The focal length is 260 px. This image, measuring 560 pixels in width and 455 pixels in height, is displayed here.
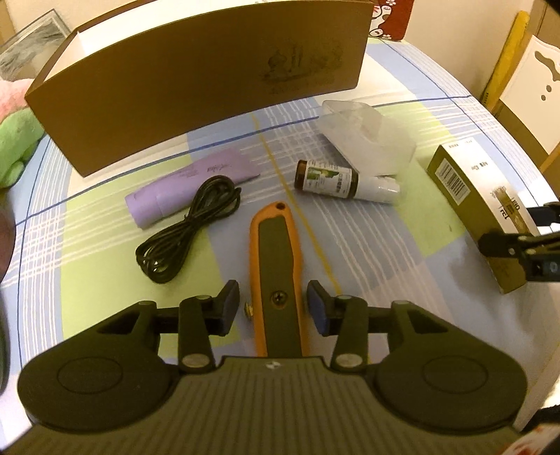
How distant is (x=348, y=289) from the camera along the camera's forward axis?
16.7 centimetres

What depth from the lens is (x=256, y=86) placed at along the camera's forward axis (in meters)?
0.230

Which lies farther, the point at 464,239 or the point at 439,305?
the point at 464,239

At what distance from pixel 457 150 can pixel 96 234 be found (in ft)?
1.082

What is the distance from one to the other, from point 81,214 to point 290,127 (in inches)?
8.78

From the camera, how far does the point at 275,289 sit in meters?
0.139

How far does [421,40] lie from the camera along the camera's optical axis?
66.9 cm

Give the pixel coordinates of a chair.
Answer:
(532, 81)

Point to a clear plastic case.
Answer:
(368, 133)

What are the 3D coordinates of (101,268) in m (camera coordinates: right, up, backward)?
(-0.139, -0.038, -0.176)

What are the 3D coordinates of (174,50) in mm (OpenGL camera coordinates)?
(-78, 135, -162)

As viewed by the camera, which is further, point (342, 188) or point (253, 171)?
point (253, 171)

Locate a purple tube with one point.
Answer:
(189,185)

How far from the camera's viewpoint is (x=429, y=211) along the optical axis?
196 millimetres

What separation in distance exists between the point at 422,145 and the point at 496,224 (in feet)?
0.396

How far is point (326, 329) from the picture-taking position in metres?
0.101

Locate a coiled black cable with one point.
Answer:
[189,224]

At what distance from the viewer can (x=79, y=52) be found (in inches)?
9.42

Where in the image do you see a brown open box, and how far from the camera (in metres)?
(196, 98), 0.213 metres

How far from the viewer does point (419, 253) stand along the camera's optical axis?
0.177 meters

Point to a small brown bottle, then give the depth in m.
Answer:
(335,180), 0.185 m

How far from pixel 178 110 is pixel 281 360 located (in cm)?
22.7
